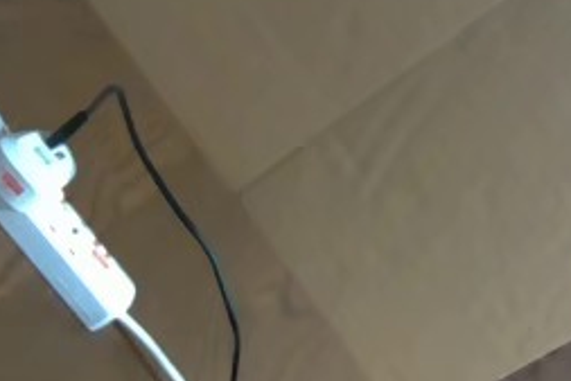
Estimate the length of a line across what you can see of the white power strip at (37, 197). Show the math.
True span: about 6.5 cm
Opposite edges: (4, 226), (72, 168)
Span in the image = sqrt((72 - 4)^2 + (226 - 168)^2) = 89 px
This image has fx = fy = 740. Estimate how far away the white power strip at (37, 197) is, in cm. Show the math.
Distance = focal length * true span / span in the image = 740 * 6.5 / 89 = 54.0 cm
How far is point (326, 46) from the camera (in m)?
0.895
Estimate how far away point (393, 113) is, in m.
0.907
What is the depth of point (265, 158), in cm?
95.6
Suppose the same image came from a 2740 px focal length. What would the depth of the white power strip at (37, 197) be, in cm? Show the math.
Distance = focal length * true span / span in the image = 2740 * 6.5 / 89 = 200.1 cm
